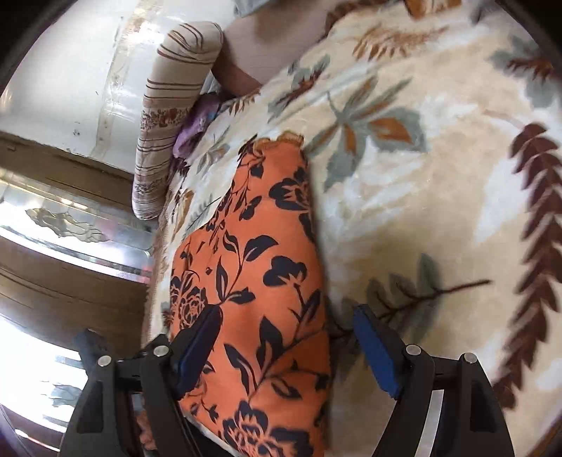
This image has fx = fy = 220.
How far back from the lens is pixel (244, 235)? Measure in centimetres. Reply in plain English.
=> The camera is separated from pixel (244, 235) by 16.9 cm.
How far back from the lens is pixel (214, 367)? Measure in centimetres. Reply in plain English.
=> Relative to the camera, pixel (214, 367) sits at a depth of 15.9 cm.
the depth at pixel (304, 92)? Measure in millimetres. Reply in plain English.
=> The distance between the lens and pixel (304, 92) is 274 mm.
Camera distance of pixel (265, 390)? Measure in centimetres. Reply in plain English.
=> Looking through the camera, pixel (265, 390) is about 11.3 cm away.
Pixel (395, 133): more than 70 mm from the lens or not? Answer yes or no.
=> Yes
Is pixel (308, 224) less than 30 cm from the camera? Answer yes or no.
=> Yes
